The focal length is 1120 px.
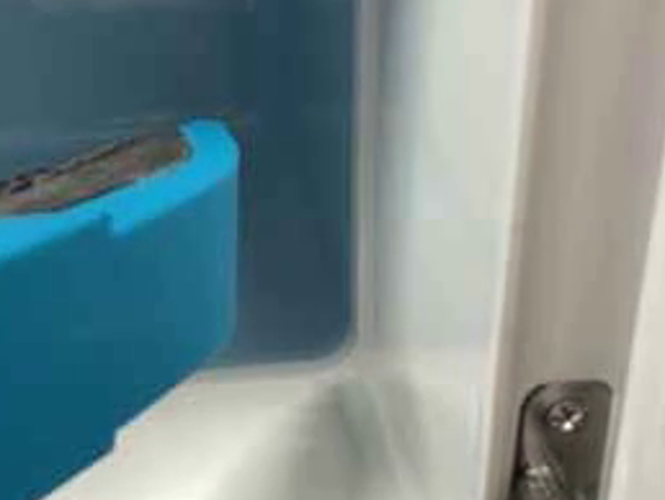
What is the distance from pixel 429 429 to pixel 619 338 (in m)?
0.048

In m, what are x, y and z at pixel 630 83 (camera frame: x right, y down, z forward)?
(0.032, -0.018, 0.125)

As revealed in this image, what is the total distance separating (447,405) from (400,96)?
50 millimetres

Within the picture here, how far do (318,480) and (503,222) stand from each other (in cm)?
8.4

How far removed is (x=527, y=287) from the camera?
0.139 metres

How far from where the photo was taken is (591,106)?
12.7 cm

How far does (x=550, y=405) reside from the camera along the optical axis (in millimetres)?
147

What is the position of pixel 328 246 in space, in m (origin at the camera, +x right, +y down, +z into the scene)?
(-0.001, -0.001, 0.229)

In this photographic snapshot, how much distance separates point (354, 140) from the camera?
8.29 inches

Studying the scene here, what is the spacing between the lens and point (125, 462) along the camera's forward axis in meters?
0.210

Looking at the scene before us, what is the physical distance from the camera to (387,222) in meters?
0.201

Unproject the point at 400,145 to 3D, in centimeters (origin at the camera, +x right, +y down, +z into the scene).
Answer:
(1.1, -1.7, 18.6)

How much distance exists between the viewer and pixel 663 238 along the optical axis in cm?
12.6

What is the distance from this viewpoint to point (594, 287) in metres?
0.137

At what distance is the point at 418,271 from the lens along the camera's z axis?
0.181m
